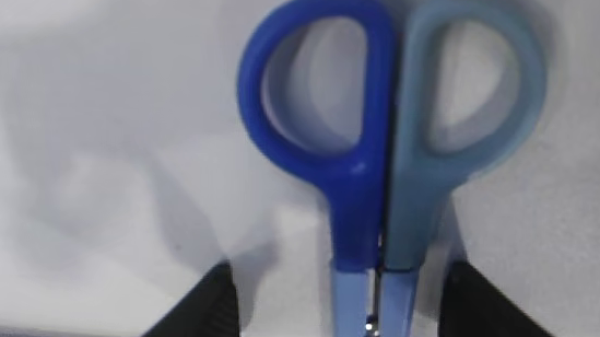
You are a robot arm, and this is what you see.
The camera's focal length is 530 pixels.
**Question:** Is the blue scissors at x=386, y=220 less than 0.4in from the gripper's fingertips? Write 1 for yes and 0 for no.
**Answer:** 0

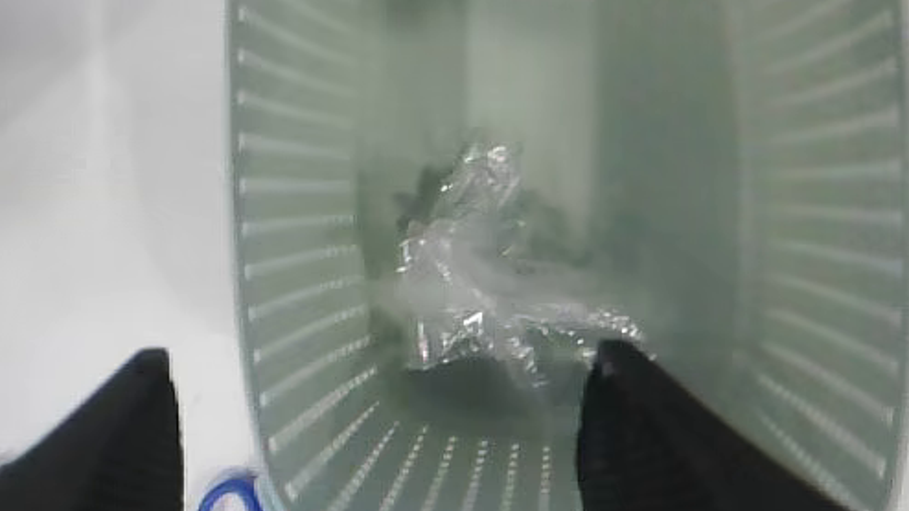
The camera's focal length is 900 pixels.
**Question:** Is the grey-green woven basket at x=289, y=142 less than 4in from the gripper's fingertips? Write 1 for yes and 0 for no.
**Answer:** 0

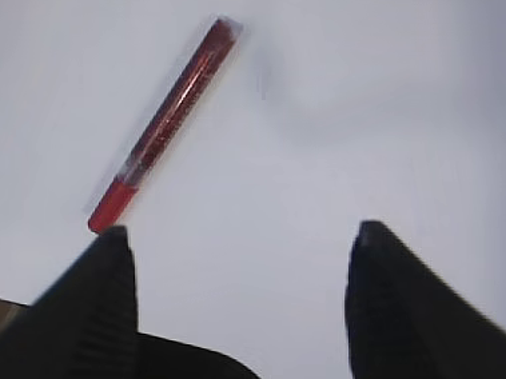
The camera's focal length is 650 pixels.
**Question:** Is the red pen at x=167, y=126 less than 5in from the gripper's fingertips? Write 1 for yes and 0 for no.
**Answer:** 0

